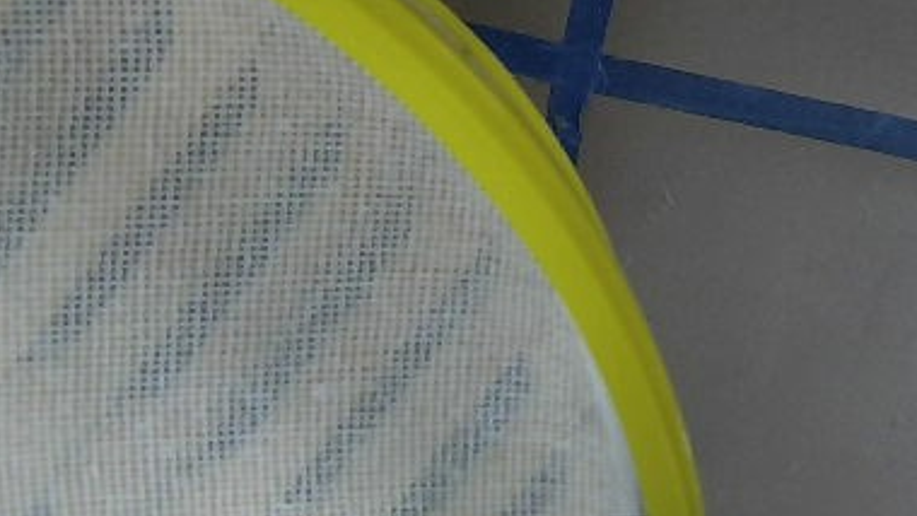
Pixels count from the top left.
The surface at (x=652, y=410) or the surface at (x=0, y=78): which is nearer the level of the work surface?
The surface at (x=0, y=78).
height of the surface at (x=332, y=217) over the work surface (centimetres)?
11.2 centimeters.
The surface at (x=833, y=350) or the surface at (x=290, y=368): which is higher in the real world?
The surface at (x=290, y=368).
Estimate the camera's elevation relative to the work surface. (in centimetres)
27.3 centimeters.
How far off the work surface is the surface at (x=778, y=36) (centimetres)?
0.0 centimeters.
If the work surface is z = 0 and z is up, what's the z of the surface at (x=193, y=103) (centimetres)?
11.1 centimeters.
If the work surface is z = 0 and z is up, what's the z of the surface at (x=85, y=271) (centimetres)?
10.5 centimeters.
